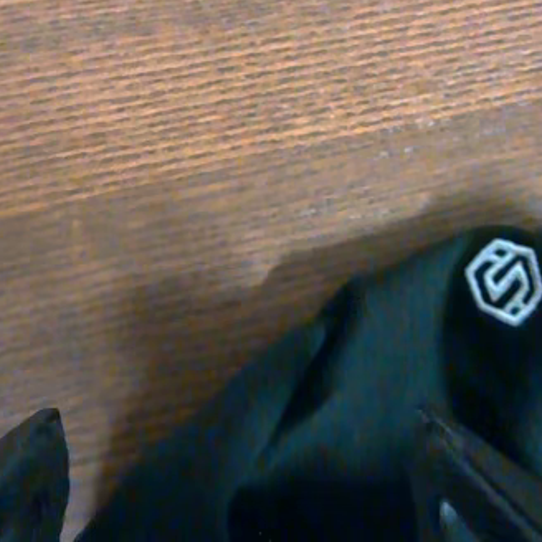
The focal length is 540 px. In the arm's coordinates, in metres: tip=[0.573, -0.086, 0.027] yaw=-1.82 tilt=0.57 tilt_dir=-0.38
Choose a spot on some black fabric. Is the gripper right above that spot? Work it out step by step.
Black fabric: at (283, 466)
Going straight down, the gripper lands at: (230, 414)
Offset right in the picture ≈ 0.012 m
Offset up in the picture ≈ -0.012 m
Picture right, in the arm's axes = (cos(yaw), sin(yaw)) = (cos(-1.82), sin(-1.82)) = (-0.247, -0.969)
Picture up, in the arm's axes = (-sin(yaw), cos(yaw)) = (0.969, -0.247)
Move = offset right × picture right + offset up × picture up = 0.012 × (-0.247, -0.969) + (-0.012) × (0.969, -0.247) = (-0.015, -0.009) m
Goal = tip + move = (0.573, -0.086) + (-0.015, -0.009) = (0.558, -0.095) m
Length of the move = √((-0.015)² + (-0.009)²) = 0.017 m
Lined up (within 0.02 m)? 0.017 < 0.02, so yes
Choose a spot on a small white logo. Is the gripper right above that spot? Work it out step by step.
Small white logo: at (503, 278)
Going straight down, the gripper lands at: (230, 414)
Offset right in the picture ≈ 0.061 m
Offset up in the picture ≈ 0.030 m
Picture right, in the arm's axes = (cos(yaw), sin(yaw)) = (cos(-1.82), sin(-1.82)) = (-0.247, -0.969)
Picture up, in the arm's axes = (-sin(yaw), cos(yaw)) = (0.969, -0.247)
Move = offset right × picture right + offset up × picture up = 0.061 × (-0.247, -0.969) + 0.030 × (0.969, -0.247) = (0.014, -0.067) m
Goal = tip + move = (0.573, -0.086) + (0.014, -0.067) = (0.587, -0.153) m
Length of the move = √(0.014² + (-0.067)²) = 0.068 m
Lined up (within 0.02 m)? 0.068 ≥ 0.02, so no
